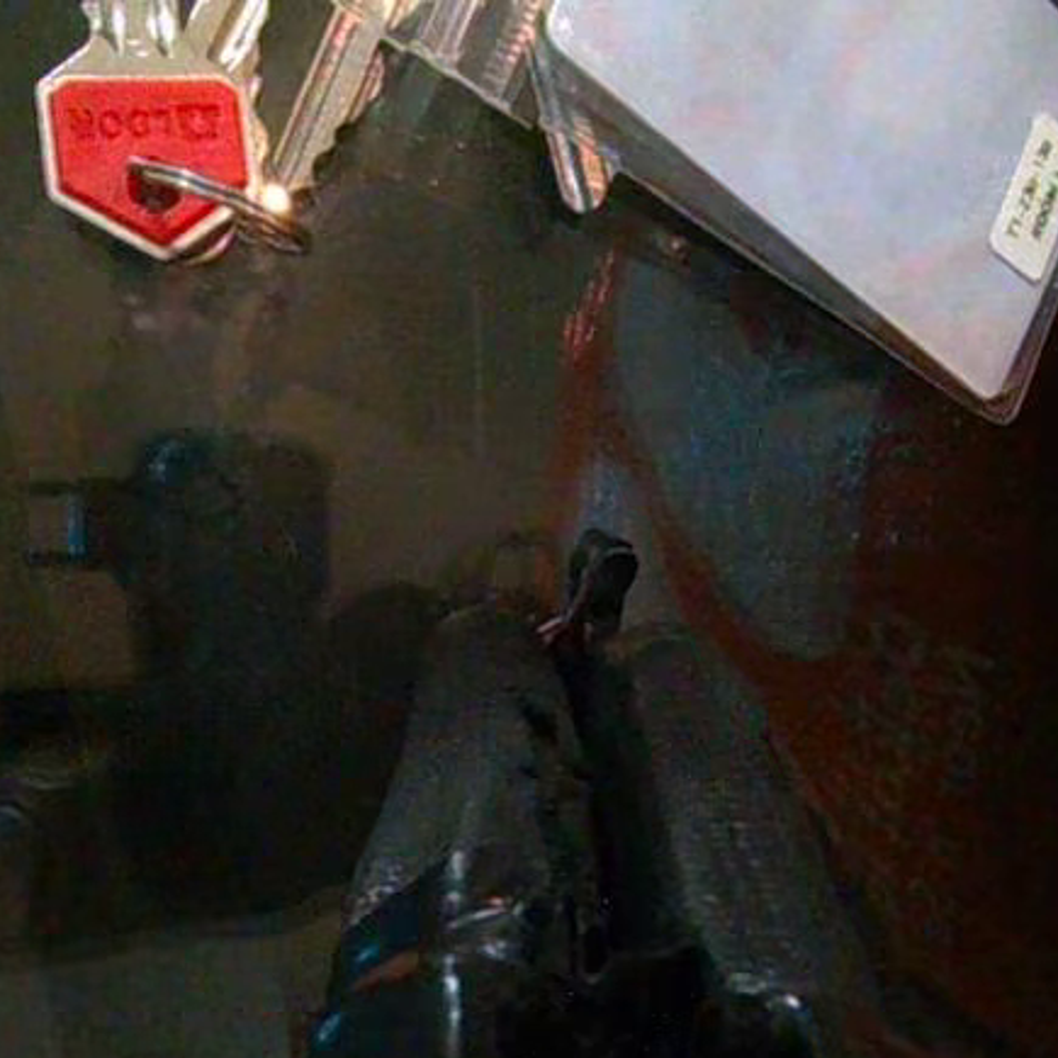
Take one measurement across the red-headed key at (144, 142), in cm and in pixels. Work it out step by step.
Physical size ~ 2.0 cm
Edges: (99, 224), (197, 50)
Size in pixels = sqrt((197 - 99)**2 + (224 - 50)**2) = 200 px
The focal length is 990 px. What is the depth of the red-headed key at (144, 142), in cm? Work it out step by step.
Distance = focal length * physical size / size in pixels = 990 * 2.0 / 200 = 9.9 cm
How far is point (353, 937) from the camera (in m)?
0.061
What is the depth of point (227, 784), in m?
0.112
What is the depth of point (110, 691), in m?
0.108
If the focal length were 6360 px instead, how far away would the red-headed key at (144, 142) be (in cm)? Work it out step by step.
Distance = focal length * physical size / size in pixels = 6360 * 2.0 / 200 = 63.6 cm
